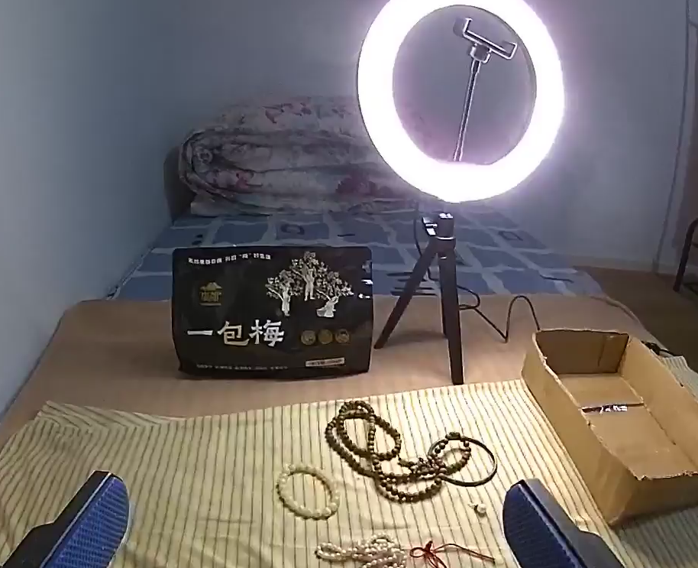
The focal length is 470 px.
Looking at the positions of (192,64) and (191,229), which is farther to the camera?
(192,64)

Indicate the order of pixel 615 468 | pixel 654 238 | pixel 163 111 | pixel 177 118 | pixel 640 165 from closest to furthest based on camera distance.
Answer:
pixel 615 468
pixel 163 111
pixel 177 118
pixel 640 165
pixel 654 238

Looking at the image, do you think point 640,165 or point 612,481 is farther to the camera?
point 640,165

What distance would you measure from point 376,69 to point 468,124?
5.25 inches

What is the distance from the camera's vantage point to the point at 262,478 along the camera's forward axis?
15.34 inches

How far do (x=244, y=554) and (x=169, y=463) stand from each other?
0.127m

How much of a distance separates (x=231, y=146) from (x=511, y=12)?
2.952 ft

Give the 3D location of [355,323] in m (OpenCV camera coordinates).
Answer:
(0.008, 0.046, 0.543)

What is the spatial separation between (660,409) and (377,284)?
20.75 inches

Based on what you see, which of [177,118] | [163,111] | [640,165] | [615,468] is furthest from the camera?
[640,165]

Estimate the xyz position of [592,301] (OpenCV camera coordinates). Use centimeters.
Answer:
(46.7, 2.0, 81.5)

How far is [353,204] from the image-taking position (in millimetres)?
1316

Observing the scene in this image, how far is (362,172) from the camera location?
4.234 feet

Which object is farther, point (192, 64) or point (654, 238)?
point (654, 238)

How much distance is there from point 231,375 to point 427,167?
0.326m

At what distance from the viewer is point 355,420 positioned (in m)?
0.475

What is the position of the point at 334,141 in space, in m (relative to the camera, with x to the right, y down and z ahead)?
(-0.033, -0.385, 1.227)

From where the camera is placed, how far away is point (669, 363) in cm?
59.7

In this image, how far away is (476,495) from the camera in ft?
1.241

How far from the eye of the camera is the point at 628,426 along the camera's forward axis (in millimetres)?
458

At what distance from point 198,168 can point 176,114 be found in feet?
0.795

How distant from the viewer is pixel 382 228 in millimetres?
1185

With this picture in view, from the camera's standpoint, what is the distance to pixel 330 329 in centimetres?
53.9
